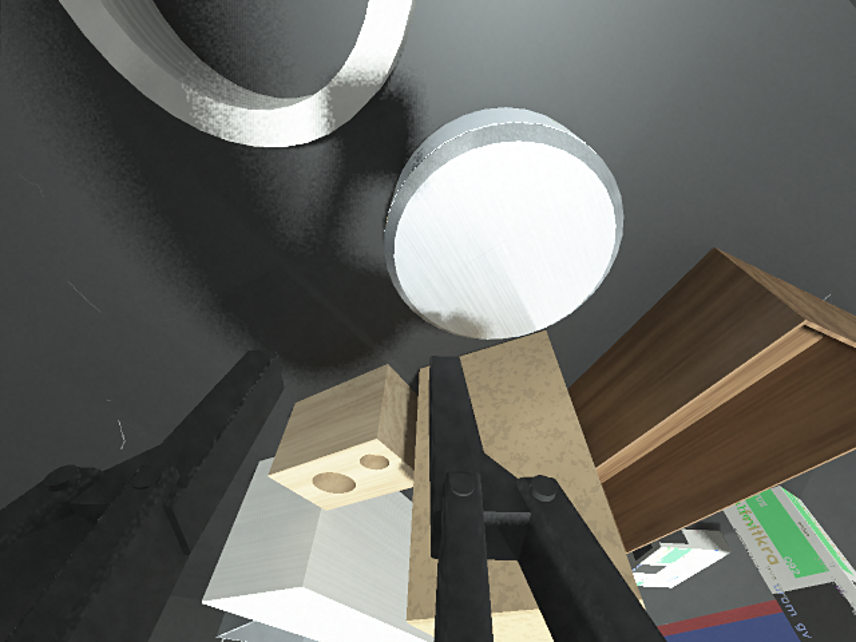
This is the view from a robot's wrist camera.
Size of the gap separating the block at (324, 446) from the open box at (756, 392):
7.1 cm
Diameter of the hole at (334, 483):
2.5 cm
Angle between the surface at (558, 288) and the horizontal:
0°
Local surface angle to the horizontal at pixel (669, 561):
0°
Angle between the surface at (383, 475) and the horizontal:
2°
